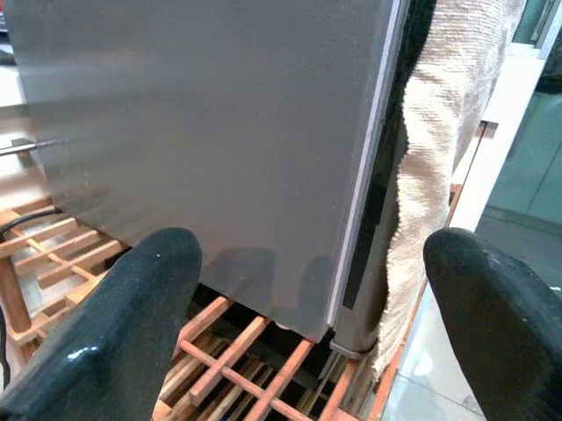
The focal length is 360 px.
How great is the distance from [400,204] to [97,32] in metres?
0.269

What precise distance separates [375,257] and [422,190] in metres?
0.061

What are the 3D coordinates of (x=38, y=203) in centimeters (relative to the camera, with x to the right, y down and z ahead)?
(-32.5, -1.0, 47.2)

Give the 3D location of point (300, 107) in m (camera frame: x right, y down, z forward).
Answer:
(0.011, -0.063, 0.219)

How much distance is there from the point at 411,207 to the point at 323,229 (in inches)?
2.52

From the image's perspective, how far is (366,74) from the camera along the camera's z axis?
0.192 metres

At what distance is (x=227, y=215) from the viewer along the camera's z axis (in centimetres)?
29.1

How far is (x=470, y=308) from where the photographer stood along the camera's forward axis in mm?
79

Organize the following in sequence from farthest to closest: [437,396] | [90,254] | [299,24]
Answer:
[437,396], [90,254], [299,24]

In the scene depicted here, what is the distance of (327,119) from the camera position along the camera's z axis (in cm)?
21.4

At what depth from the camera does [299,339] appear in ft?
1.088

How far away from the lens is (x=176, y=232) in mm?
94

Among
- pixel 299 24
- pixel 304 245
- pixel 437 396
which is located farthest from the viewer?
pixel 437 396

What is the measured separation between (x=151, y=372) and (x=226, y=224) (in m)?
0.227

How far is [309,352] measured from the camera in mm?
313

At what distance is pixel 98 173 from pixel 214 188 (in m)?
0.170

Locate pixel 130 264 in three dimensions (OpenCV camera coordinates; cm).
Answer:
(-3.1, 1.1, 7.3)

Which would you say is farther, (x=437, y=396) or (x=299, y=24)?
(x=437, y=396)

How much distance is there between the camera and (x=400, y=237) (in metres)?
0.216

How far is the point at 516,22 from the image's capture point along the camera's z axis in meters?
0.195

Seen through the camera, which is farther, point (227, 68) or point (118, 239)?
point (118, 239)

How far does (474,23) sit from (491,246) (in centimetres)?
13.8

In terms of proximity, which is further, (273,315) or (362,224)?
(273,315)
